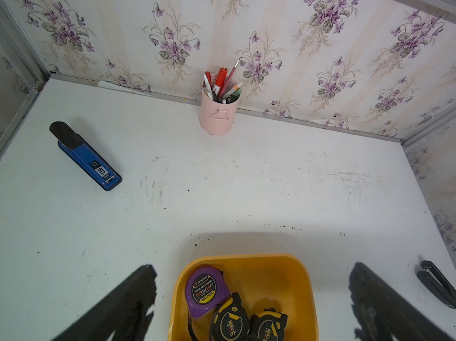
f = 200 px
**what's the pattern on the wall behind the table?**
It has purple flowers with stems on a pale, faintly striped background.

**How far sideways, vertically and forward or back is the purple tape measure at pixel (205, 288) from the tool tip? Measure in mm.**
About 84 millimetres left, 259 millimetres down and 157 millimetres forward.

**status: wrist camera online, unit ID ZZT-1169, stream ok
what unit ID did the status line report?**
The reported unit ID is ZZT-1169.

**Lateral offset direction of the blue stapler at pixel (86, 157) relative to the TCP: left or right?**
It's left for the blue stapler at pixel (86, 157).

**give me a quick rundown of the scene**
A white, slightly scuffed tabletop sits against a papered wall, with a pink cup of pens at the back and a blue and black stapler on the left. A yellow bin holding tape measures is at the front between the gripper fingers, and a black object lies at the right edge.

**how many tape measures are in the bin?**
There are three tape measures in the bin.

